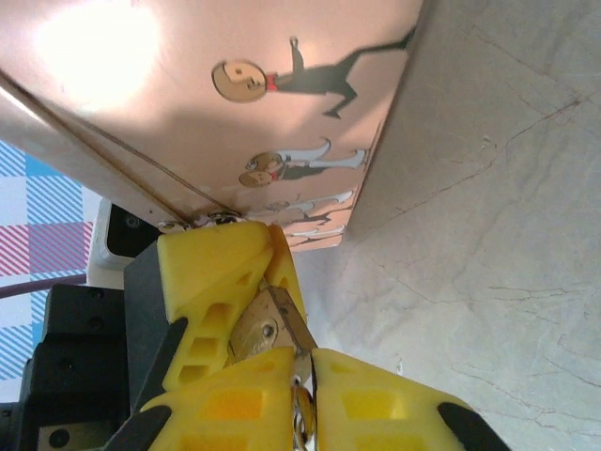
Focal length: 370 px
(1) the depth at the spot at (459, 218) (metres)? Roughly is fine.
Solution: 0.17
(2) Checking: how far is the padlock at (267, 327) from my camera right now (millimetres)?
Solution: 112
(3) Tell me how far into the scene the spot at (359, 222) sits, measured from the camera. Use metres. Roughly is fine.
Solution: 0.25
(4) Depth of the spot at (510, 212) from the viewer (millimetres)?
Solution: 143
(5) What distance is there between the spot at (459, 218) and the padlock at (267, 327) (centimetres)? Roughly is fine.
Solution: 11
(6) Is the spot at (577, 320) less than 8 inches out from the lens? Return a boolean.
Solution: true
